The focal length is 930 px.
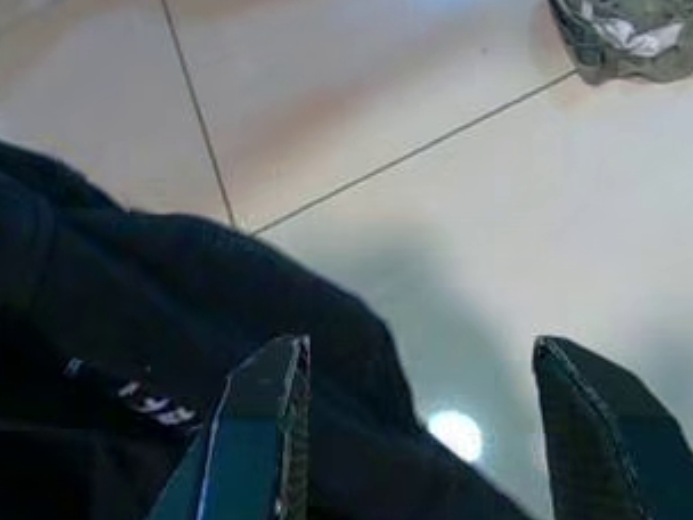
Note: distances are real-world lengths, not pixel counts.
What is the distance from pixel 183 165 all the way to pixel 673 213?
0.549m

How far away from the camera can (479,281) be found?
0.892 metres

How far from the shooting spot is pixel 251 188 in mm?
1045

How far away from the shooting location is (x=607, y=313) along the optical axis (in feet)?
2.750

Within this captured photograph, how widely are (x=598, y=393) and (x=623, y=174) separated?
845 millimetres

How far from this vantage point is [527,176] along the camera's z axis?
932 mm

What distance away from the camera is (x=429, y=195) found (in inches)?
37.73

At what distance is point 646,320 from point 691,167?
6.37 inches

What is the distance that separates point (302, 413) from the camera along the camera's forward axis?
96mm

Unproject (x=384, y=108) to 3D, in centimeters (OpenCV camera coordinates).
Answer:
(4.1, -16.6, 103.8)

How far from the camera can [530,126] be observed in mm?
961

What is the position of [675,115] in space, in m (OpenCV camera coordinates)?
(0.319, -0.140, 0.913)

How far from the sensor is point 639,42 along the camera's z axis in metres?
0.929

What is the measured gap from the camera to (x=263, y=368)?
9.9cm

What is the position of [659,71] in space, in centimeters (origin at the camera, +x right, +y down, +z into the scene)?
(31.0, -18.6, 93.3)

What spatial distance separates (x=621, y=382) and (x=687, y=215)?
0.811 meters
